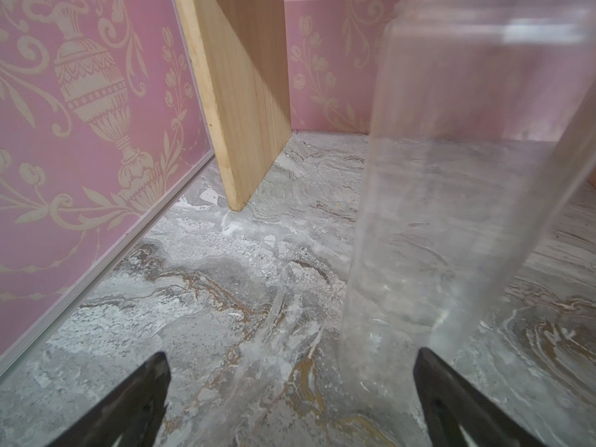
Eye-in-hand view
### farther from camera: the spot at (335, 240) or the spot at (255, 148)? Return JSON.
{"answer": "spot at (255, 148)"}

### farther from camera: the spot at (235, 318) or the spot at (154, 107)? Return JSON.
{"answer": "spot at (154, 107)"}

### What's the depth to the spot at (543, 331) (cm)? Return JSON.
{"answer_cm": 17.3}

### What's the as-the-crow-flies distance from the spot at (235, 318) to the spot at (335, 240) (cm)? Return JSON.
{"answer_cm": 11.1}

### How much distance separates the camera from the spot at (40, 369) (cm)? Return JSON.
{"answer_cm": 16.6}

### From this vantage point, how far off is the spot at (548, 383) (cm)? Return JSON.
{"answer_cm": 15.1}

